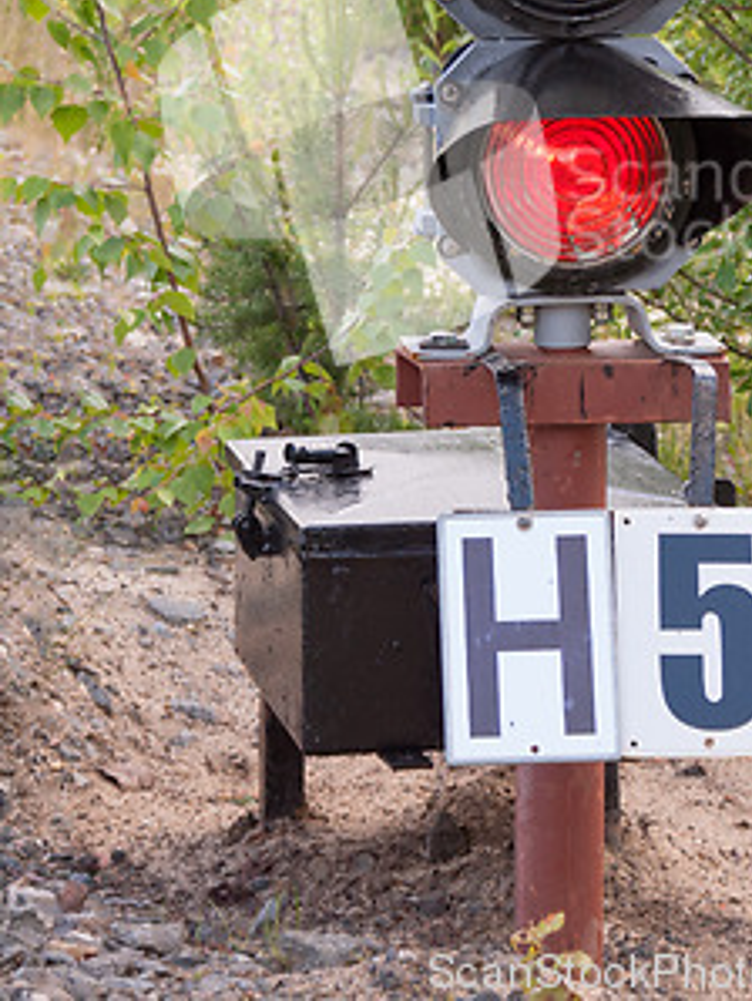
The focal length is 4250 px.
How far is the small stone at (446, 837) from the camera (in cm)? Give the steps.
Edge pixels: (445, 810), (445, 863)
True span ≈ 9.4 cm
Apparent span = 863 - 810 = 53 px
Distance = focal length * true span / apparent span = 4250 * 9.4 / 53 = 753.8 cm
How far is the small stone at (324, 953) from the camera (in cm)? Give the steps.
Edge pixels: (278, 950), (361, 950)
True span ≈ 12.7 cm
Apparent span = 361 - 278 = 83 px
Distance = focal length * true span / apparent span = 4250 * 12.7 / 83 = 650.3 cm
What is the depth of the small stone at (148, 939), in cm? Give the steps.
Edge pixels: (113, 939), (183, 939)
True span ≈ 10.9 cm
Apparent span = 183 - 113 = 70 px
Distance = focal length * true span / apparent span = 4250 * 10.9 / 70 = 661.8 cm
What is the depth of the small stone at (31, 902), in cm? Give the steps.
Edge pixels: (4, 894), (59, 910)
True span ≈ 9.1 cm
Apparent span = sqrt((59 - 4)^2 + (910 - 894)^2) = 57 px
Distance = focal length * true span / apparent span = 4250 * 9.1 / 57 = 678.5 cm
